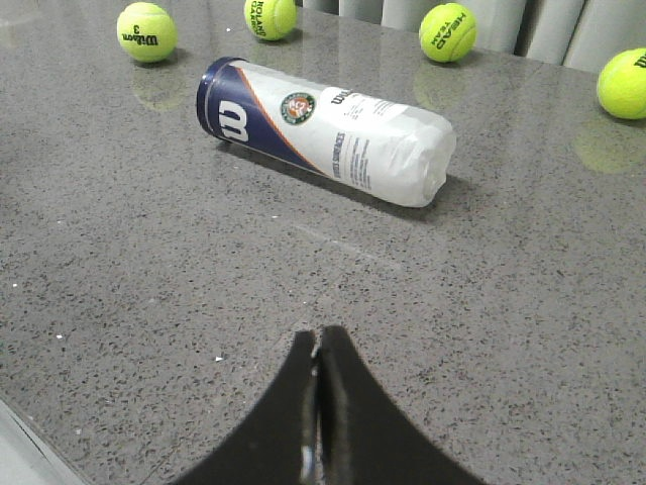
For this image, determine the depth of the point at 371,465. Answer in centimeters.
6.4 centimeters
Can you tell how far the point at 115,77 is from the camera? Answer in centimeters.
58.0 centimeters
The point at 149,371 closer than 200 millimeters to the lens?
No
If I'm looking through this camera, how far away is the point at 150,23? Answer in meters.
0.580 meters
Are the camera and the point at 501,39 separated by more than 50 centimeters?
Yes
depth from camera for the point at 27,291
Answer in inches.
13.1 inches
